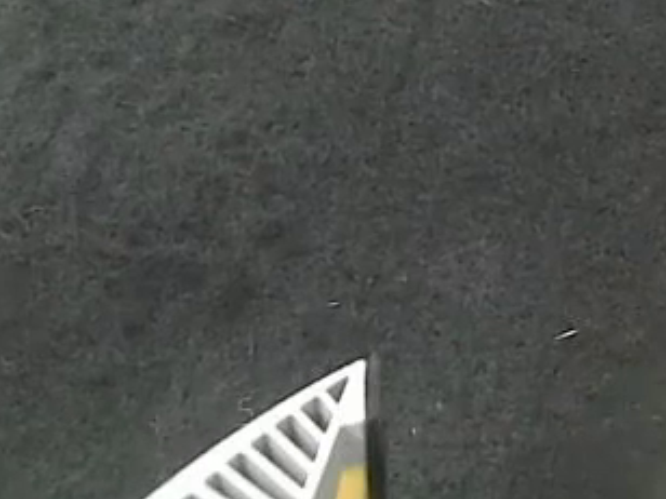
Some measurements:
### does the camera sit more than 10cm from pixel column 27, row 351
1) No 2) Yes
2)

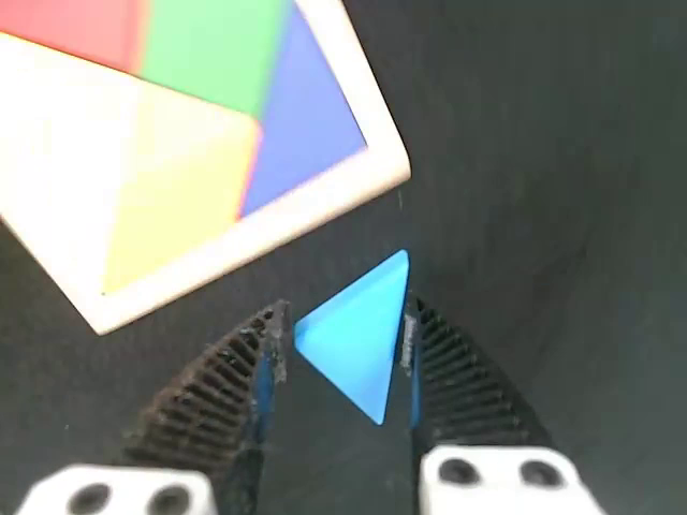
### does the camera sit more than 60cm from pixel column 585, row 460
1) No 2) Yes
1)

